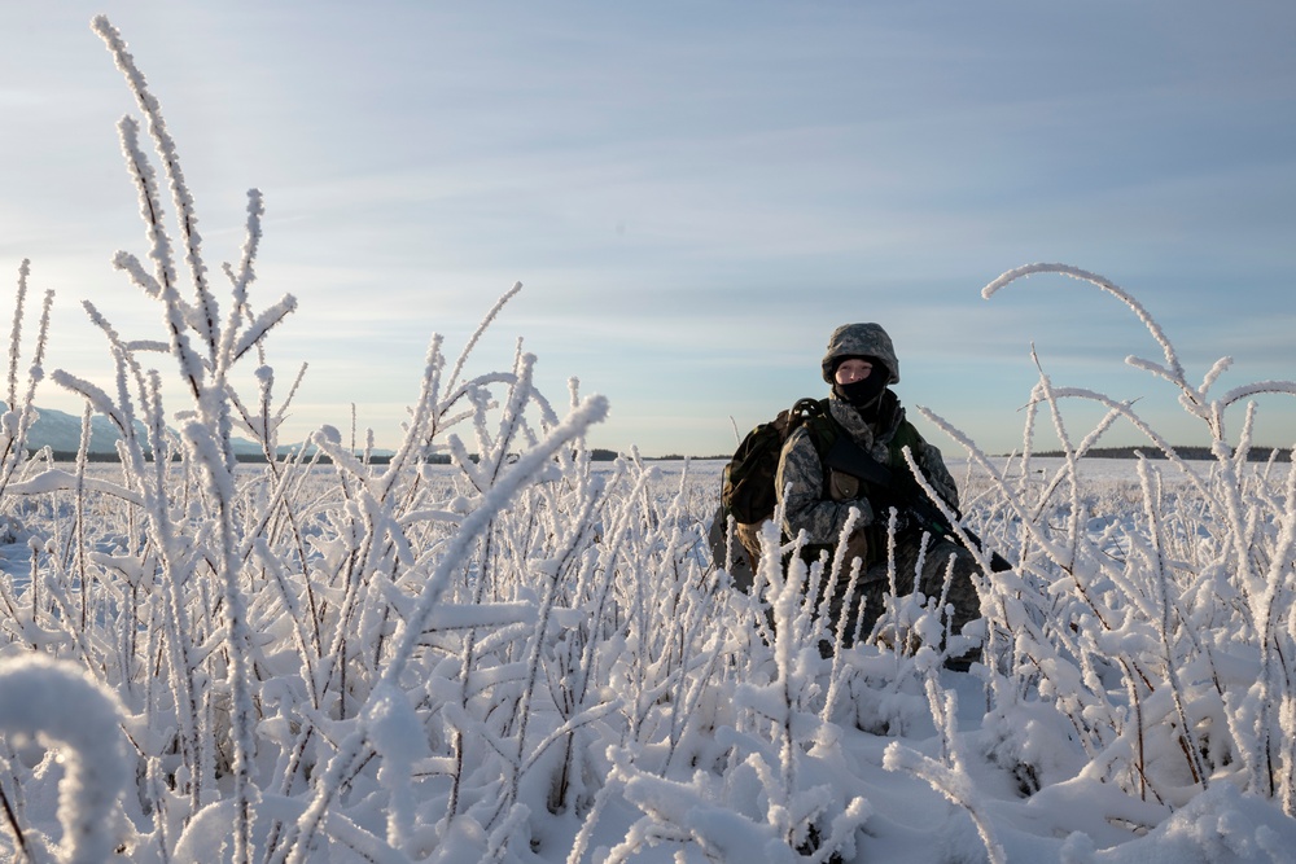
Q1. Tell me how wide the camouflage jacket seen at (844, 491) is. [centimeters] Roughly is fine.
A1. Close to 57 cm.

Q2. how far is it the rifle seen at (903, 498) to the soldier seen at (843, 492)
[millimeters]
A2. About 210 mm, straight-line.

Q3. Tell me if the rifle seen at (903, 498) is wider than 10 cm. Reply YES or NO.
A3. NO.

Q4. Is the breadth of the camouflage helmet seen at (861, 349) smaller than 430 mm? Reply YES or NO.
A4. YES.

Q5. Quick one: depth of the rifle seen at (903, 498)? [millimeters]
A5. I'd say 3578 mm.

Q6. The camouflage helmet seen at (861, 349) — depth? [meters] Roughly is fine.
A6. It's about 3.68 m away.

